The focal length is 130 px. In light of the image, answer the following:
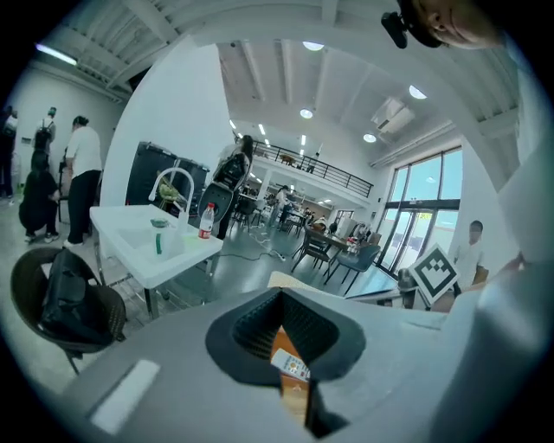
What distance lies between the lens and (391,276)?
10.687ft

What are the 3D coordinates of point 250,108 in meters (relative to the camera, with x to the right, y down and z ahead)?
(-1.372, -5.775, 5.292)

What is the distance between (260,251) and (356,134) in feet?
21.809

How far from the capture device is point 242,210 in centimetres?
255.4

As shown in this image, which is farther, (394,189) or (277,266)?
(394,189)

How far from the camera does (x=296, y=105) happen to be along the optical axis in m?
4.942

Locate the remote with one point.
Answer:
[290,366]

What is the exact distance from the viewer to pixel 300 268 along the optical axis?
193.9 centimetres

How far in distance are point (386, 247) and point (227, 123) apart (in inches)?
257.34

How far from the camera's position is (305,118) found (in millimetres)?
5136

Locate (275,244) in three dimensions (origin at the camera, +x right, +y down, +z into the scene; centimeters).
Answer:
(-4.4, 44.8, 266.5)

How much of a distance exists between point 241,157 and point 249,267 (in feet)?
4.157

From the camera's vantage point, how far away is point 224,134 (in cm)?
298.4

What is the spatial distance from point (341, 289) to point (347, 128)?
663.5cm

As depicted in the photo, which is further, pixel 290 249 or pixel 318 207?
pixel 318 207

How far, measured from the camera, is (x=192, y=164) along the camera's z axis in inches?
75.45

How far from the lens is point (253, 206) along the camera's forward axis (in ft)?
8.697

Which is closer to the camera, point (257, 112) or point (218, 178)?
point (218, 178)
